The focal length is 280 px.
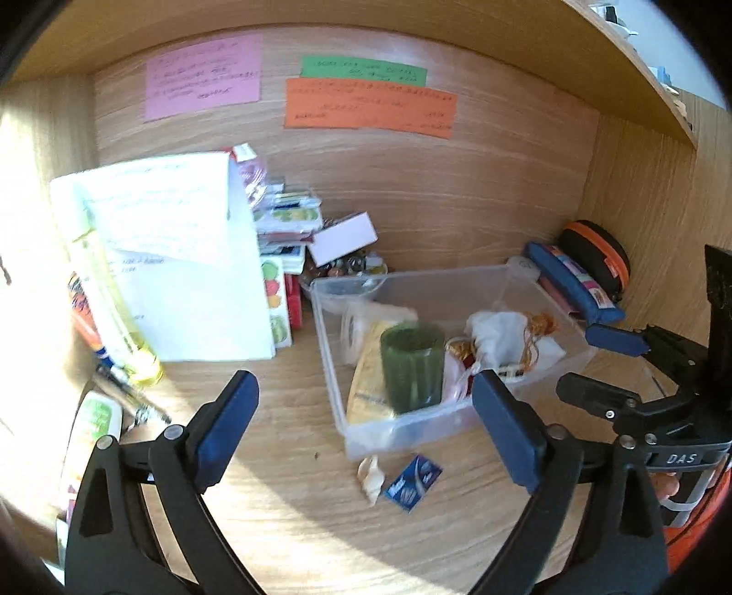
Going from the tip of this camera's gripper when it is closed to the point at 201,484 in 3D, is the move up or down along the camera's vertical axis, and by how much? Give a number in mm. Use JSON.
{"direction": "down", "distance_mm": 19}

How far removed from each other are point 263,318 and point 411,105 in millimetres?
291

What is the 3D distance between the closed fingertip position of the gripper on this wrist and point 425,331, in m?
0.06

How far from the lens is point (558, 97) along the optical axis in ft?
0.90

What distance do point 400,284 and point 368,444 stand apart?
0.17m

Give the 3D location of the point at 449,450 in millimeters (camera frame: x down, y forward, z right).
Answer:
(134, 211, 74)

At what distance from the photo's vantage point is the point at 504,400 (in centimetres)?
8.3

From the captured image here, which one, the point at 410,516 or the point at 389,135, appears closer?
the point at 410,516

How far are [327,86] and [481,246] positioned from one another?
0.33m

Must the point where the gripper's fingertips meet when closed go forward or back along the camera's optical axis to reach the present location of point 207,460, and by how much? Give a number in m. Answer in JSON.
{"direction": "back", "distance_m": 0.068}

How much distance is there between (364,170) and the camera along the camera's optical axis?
31.8 centimetres

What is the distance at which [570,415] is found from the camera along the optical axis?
0.23m

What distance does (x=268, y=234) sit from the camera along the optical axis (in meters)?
0.23

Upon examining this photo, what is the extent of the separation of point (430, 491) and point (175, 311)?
0.28m

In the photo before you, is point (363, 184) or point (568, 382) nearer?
point (568, 382)

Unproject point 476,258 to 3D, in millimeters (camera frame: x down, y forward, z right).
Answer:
(-63, 437, 185)

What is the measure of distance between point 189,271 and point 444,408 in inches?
9.04

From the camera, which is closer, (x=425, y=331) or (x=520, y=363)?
(x=425, y=331)

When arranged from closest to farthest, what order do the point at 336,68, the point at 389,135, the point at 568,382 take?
the point at 568,382 → the point at 336,68 → the point at 389,135

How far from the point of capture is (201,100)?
0.701 ft

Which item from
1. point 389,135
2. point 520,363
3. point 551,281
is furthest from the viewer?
point 551,281

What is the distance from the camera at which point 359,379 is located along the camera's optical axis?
211 mm

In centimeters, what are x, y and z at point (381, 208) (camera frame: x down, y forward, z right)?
(-11.4, 35.3, 2.2)

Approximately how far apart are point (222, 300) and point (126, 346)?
0.391 feet

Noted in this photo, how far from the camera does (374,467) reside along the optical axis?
0.609 feet

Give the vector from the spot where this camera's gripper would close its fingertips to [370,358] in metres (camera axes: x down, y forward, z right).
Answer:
(0.013, 0.083, 0.005)

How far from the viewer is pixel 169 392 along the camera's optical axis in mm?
226
